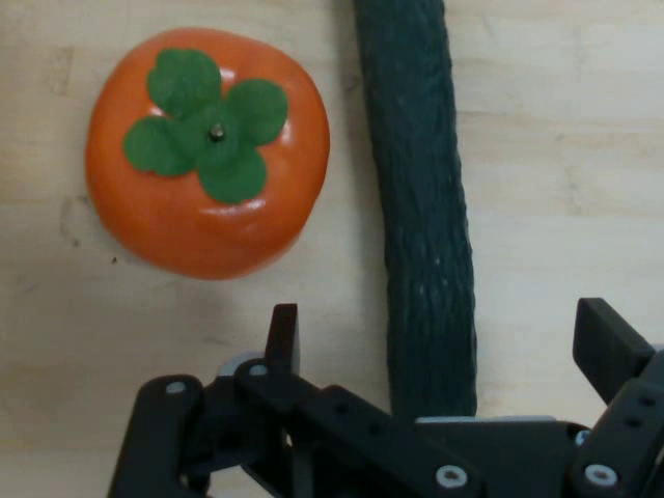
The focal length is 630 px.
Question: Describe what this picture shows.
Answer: A black gripper is positioned over a light wooden surface holding a shiny orange persimmon with green leaves and a long dark green cucumber.

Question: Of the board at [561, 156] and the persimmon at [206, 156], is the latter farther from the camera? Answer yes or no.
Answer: no

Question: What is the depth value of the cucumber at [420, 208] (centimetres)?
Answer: It's 23.4 centimetres away.

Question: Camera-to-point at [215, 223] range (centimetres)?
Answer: The depth is 20.1 centimetres.

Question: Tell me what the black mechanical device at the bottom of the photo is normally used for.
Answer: It is a gripper, normally used for grasping and holding objects.

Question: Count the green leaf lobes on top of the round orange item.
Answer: There are four green leaf lobes on top of it.

